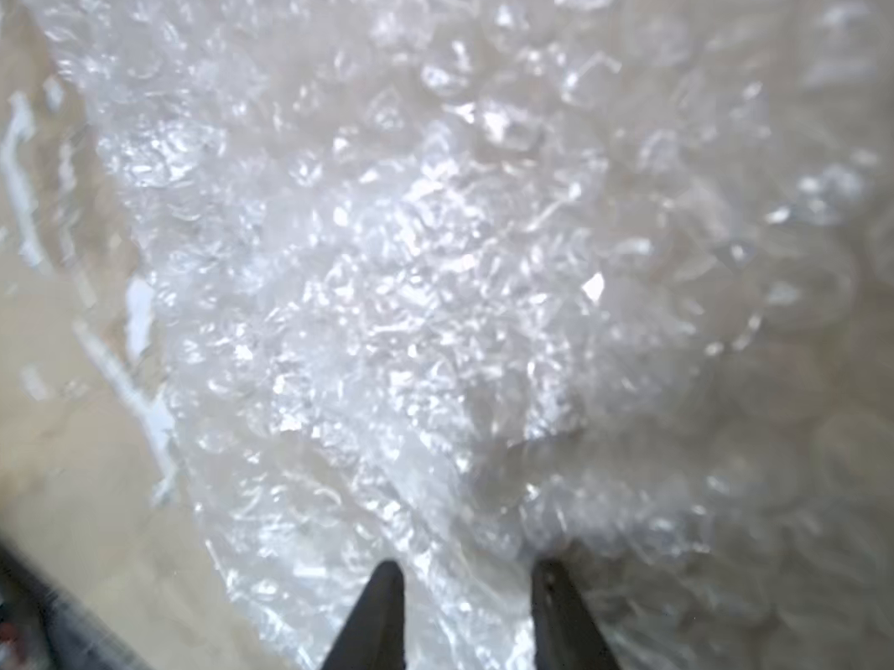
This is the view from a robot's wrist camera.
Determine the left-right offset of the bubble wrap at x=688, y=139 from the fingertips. right: 2.4 centimetres
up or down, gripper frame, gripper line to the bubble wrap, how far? up: 7.2 centimetres
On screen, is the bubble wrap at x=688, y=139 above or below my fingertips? above
